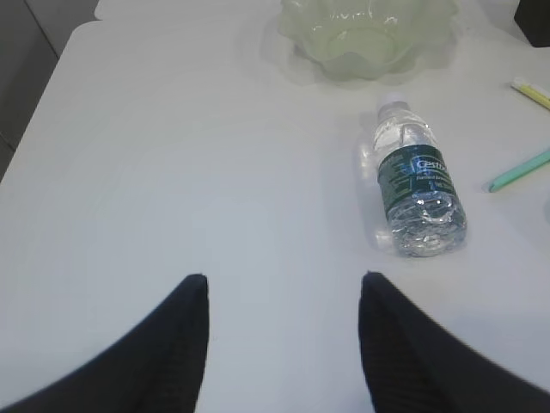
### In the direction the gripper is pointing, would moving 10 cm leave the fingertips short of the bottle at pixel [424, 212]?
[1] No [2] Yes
[2] Yes

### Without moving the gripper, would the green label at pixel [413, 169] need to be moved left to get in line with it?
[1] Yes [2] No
[1] Yes

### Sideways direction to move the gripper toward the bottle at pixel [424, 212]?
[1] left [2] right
[2] right

